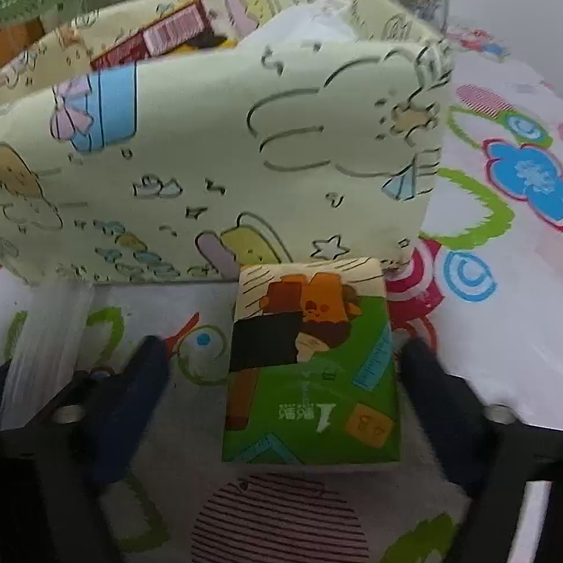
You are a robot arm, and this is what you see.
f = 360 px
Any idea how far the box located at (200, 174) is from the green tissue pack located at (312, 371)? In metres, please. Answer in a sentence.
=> The straight-line distance between the box located at (200, 174) and the green tissue pack located at (312, 371) is 0.066 m.
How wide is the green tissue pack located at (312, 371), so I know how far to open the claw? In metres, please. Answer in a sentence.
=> A grasp on the green tissue pack located at (312, 371) requires a jaw opening of about 0.051 m.
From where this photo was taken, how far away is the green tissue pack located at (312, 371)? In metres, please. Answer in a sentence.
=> Along the camera's viewing axis, the green tissue pack located at (312, 371) is 0.100 m out.
